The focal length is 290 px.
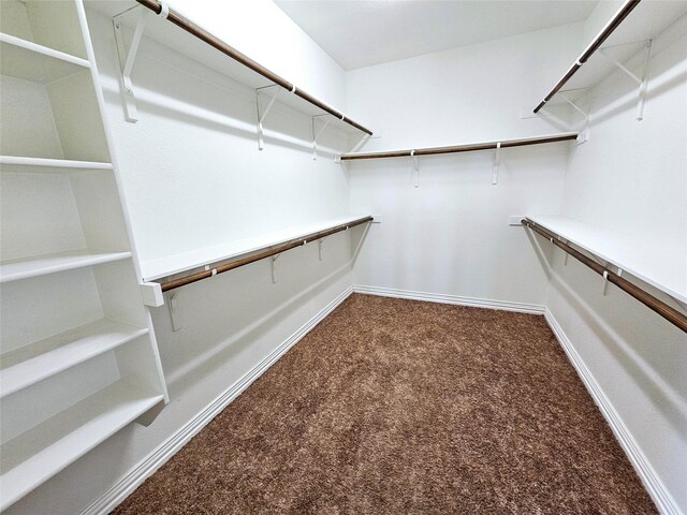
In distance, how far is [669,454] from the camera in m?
1.10

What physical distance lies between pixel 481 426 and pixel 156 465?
1.63 meters

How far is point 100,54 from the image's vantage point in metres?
1.07

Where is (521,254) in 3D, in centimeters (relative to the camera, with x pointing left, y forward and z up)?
(-173, 280, 3)

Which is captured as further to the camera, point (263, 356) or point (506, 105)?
point (506, 105)

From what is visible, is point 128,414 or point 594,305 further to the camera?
point 594,305

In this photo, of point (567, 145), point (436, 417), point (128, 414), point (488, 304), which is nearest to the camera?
point (128, 414)

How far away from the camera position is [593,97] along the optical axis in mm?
2072

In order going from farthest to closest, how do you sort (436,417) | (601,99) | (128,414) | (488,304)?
(488,304), (601,99), (436,417), (128,414)

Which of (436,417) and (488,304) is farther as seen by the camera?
(488,304)

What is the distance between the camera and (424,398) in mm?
1760

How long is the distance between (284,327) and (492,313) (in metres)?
2.04

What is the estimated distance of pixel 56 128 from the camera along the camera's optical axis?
98 cm

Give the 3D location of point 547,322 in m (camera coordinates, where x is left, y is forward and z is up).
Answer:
(-1.89, 2.66, -0.60)

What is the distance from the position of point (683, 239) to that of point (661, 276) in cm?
50

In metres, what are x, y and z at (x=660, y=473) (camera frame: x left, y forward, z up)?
(-1.26, 1.14, -0.86)

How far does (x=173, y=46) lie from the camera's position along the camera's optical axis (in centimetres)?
128

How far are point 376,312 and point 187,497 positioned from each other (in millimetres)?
2064

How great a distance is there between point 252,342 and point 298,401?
49 centimetres

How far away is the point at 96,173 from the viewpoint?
3.14 ft

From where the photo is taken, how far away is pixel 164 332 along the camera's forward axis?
4.44ft

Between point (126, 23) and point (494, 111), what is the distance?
271 centimetres

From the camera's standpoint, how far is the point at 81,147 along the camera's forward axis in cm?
96
